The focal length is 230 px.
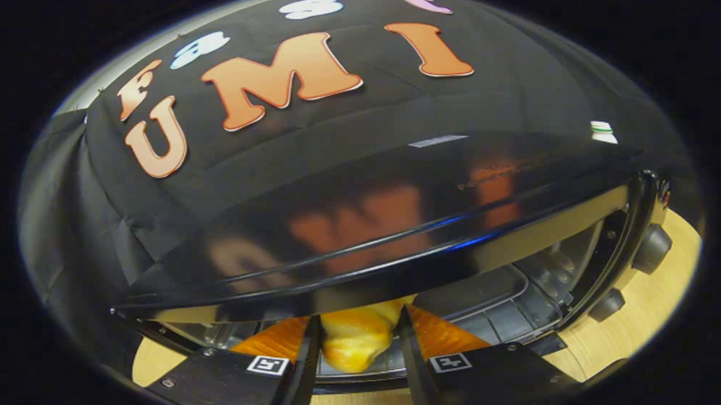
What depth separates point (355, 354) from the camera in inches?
3.92

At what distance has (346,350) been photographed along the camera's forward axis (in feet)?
0.330

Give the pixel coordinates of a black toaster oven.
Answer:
(396, 204)

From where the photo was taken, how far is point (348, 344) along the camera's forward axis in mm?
102

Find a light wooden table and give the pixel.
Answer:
[649, 312]

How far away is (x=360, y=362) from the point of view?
98 mm

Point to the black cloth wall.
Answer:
(108, 197)

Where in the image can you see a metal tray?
(484, 294)

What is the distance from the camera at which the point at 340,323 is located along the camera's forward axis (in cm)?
10.7

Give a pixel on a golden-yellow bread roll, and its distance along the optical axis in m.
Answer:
(354, 344), 0.102 m

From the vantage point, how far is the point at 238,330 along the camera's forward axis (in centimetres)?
16.2
